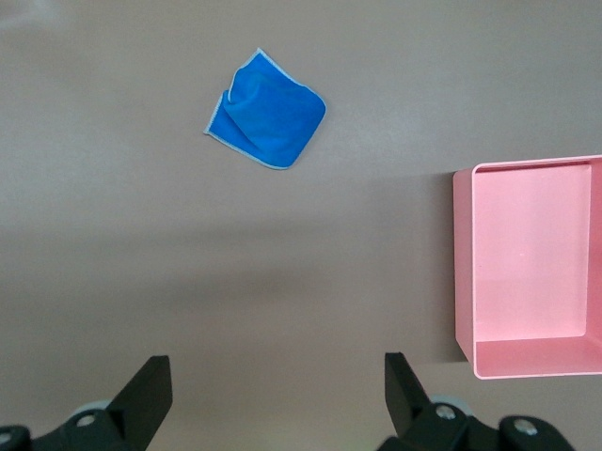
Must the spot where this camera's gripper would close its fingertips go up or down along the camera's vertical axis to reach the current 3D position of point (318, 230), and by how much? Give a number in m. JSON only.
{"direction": "up", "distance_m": 0.054}

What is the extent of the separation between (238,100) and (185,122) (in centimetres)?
9.8

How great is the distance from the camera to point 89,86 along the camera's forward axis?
0.61 m

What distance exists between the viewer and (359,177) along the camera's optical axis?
606mm

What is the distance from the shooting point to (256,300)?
64.3 cm

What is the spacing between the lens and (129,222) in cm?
63.4

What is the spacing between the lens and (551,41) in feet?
1.84

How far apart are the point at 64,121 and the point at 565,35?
0.82 metres

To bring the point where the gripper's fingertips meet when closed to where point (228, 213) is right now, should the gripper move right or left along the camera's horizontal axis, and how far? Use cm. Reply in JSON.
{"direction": "left", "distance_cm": 11.8}

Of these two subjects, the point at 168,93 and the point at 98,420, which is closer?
the point at 98,420

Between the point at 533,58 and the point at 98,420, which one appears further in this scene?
the point at 533,58

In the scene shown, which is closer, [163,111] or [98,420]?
[98,420]

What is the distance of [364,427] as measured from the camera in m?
0.67

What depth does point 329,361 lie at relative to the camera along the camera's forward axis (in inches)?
25.70

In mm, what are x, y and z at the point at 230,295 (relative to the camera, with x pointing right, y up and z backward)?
(-128, -121, -644)

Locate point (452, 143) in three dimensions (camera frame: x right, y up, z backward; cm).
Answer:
(24.4, 13.6, -59.0)

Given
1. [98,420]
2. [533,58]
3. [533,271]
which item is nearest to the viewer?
[98,420]

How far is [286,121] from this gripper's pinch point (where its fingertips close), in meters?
0.49

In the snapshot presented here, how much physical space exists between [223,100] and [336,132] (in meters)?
0.19

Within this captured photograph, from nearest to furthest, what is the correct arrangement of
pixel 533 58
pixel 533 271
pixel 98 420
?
pixel 98 420 < pixel 533 58 < pixel 533 271

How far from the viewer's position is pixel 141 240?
2.092 ft

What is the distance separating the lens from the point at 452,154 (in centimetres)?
59.2

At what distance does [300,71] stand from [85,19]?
1.195 feet

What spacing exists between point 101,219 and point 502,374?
2.311 ft

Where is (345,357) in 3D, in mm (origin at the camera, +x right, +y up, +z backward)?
(76, -234, -650)

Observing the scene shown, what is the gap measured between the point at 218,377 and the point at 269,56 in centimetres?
56.7

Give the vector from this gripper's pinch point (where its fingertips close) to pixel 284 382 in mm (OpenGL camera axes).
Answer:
(-23, -225, -499)
